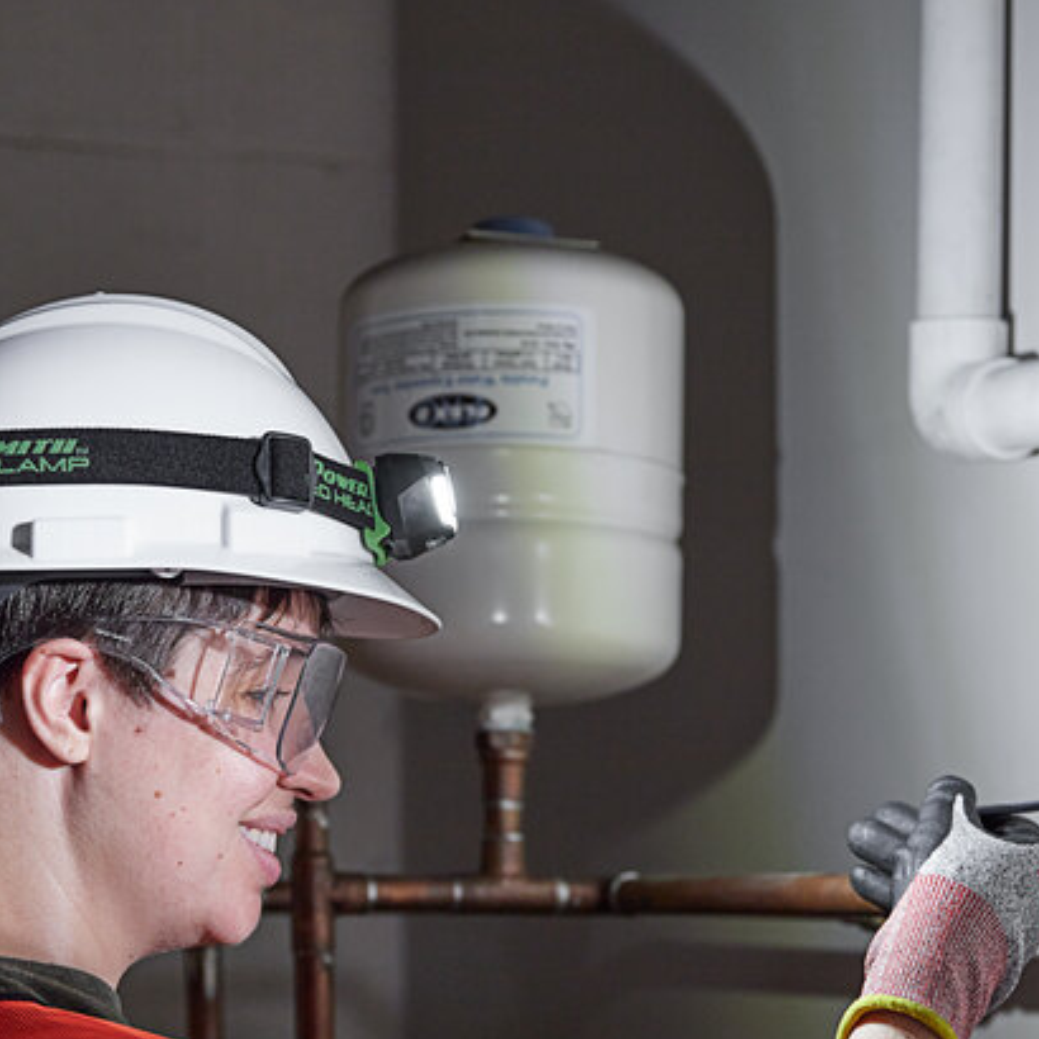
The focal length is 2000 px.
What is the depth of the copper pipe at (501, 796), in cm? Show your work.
Edge pixels: (504, 730), (504, 880)
True size ≈ 15.0 cm
Apparent size = 880 - 730 = 150 px
Depth = focal length * true size / apparent size = 2000 * 15.0 / 150 = 200.0 cm
